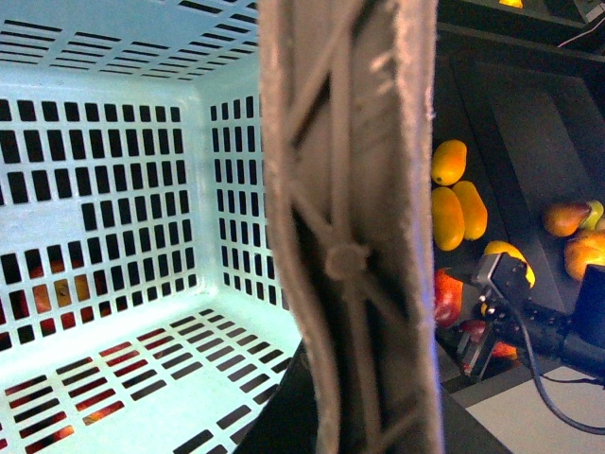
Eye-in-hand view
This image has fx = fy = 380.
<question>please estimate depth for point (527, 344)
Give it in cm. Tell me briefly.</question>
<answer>Roughly 35.9 cm from the viewpoint.</answer>
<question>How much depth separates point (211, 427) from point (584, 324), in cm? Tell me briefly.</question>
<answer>Roughly 11.0 cm.</answer>
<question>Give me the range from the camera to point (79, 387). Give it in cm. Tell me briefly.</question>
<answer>About 26.0 cm from the camera.</answer>
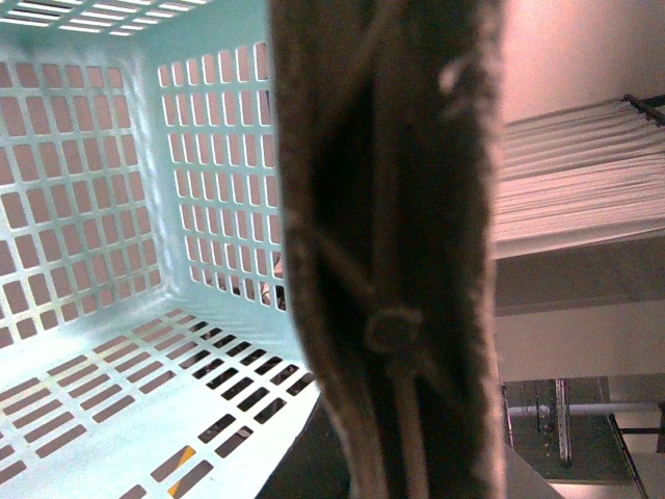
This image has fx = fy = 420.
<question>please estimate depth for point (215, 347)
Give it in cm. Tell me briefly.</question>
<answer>Roughly 28.6 cm from the viewpoint.</answer>
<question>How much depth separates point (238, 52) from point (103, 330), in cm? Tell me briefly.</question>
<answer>Roughly 6.0 cm.</answer>
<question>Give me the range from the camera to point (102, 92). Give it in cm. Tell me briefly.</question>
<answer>About 29.5 cm from the camera.</answer>
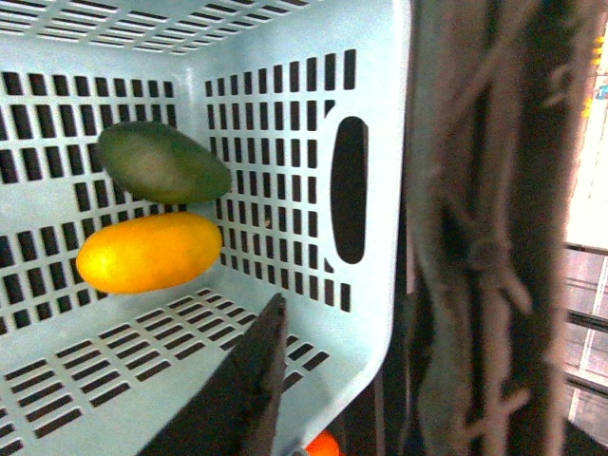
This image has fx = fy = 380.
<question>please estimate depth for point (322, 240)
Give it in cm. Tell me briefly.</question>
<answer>Roughly 29.3 cm from the viewpoint.</answer>
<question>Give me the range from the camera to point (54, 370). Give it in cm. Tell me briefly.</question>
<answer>About 26.2 cm from the camera.</answer>
